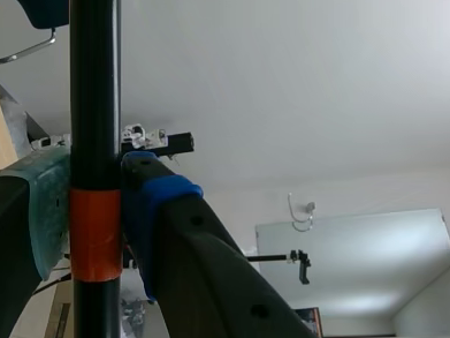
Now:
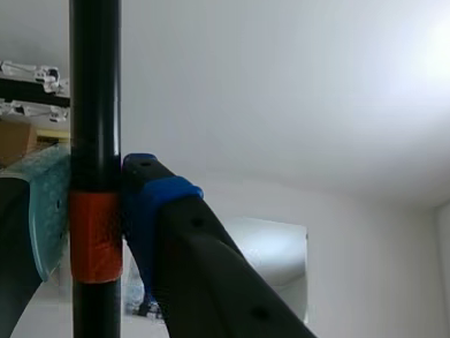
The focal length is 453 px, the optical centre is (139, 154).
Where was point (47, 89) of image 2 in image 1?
[137, 146]
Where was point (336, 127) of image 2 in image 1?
[436, 98]
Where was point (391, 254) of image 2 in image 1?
out of view
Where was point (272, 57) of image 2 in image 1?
[341, 52]
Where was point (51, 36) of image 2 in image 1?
[127, 98]
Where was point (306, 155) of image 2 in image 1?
[414, 135]
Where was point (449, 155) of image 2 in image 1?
out of view
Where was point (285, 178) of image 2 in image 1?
[399, 164]
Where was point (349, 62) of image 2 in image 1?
[425, 32]
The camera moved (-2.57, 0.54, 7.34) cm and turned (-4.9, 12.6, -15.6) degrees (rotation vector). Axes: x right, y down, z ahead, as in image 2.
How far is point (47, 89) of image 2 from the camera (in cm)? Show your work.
In image 1: (137, 146)
Lens distortion: small
With the camera's turn undone = (137, 146) rotated by (4.9, -12.6, 15.6) degrees = (44, 93)
Disparity in y = 93 - 89 = 4 px, too small to triangulate
Depth by eye ≈ 168.8 cm
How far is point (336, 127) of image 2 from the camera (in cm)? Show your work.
In image 1: (436, 98)
Lens distortion: too large to triangulate
Depth by eye ≈ 188.6 cm
